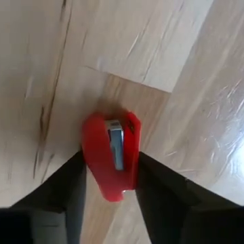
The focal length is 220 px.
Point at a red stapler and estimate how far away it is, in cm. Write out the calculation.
Position in the image: (109, 157)
Opposite edges: (111, 114), (111, 201)
Span in pixels = 201 − 114 = 87 px
True span ≈ 4.0 cm
Distance = focal length × true span / span in pixels = 220 × 4.0 / 87 = 10.1 cm
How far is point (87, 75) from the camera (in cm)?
9.4
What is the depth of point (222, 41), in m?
0.095
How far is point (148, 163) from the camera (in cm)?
9.0
